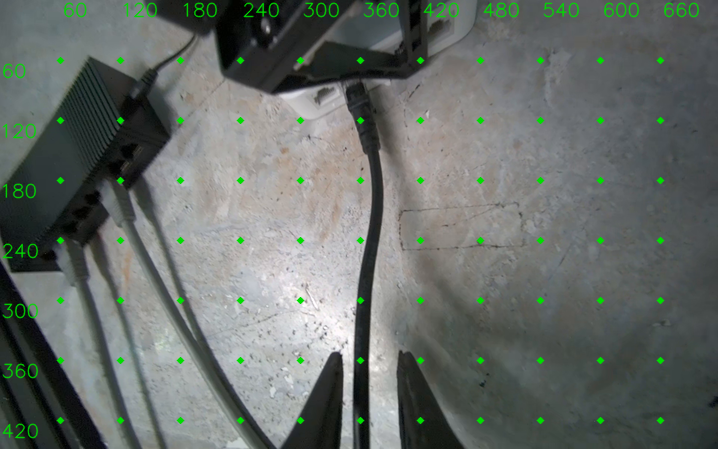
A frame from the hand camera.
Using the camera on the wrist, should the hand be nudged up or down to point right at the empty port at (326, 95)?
up
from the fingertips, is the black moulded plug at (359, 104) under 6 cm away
no
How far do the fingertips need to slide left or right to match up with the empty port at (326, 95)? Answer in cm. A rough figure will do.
left: 2 cm
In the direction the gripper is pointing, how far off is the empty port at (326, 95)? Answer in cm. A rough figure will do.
9 cm
